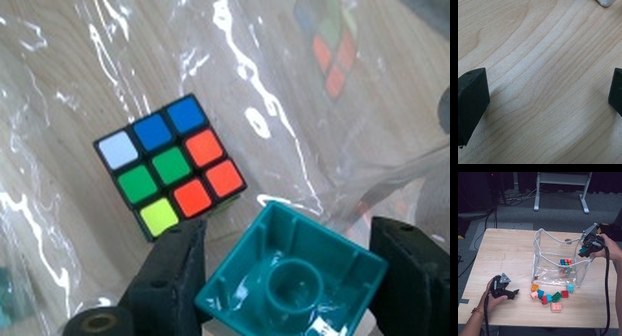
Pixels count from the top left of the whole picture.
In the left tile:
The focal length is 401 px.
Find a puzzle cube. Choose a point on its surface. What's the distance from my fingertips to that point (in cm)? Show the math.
Where the fingertips would meet: at (286, 243), depth ≈ 11.2 cm
Puzzle cube: at (169, 166), depth ≈ 19.4 cm
Forward = object depth − fingertip depth = 19.4 − 11.2 = 8.2 cm
Right of the fingertips ≈ -5.0 cm
Down from the fingertips ≈ -3.3 cm
Total distance = √(forward² + right² + down²) = √(8.2² + (-5.0)² + (-3.3)²) = 10.2 cm
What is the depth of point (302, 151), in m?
0.270
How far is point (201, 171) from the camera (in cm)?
19.7
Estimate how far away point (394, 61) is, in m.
0.291
